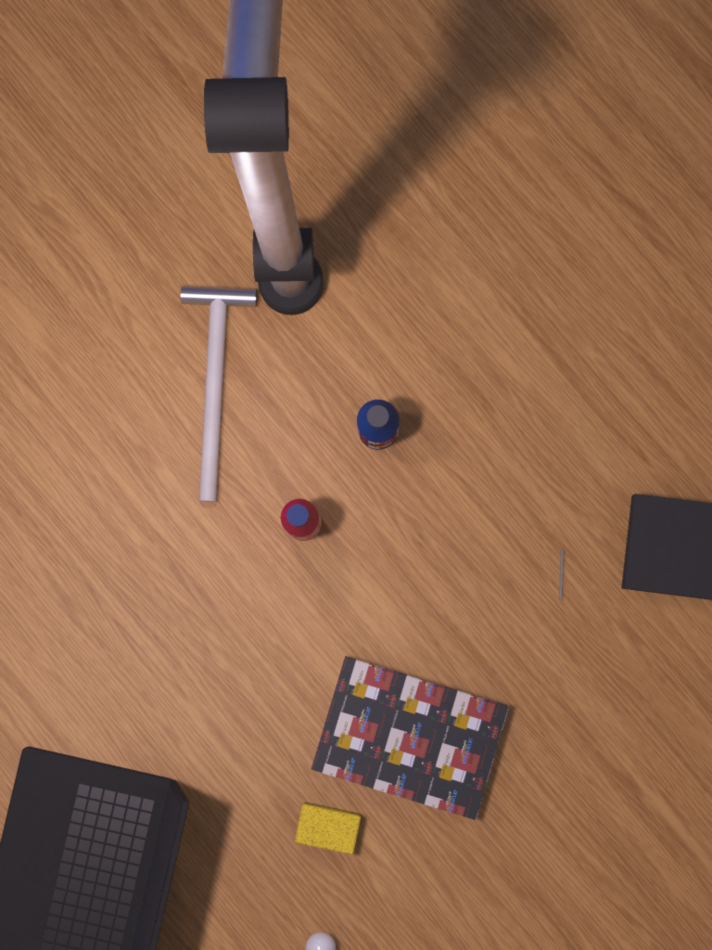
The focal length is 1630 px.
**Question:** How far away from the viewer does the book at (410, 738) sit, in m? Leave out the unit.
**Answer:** 2.32

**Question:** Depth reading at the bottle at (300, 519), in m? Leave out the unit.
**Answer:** 2.21

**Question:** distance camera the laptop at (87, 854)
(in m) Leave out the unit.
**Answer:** 2.33

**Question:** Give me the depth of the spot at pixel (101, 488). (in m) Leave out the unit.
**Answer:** 2.39

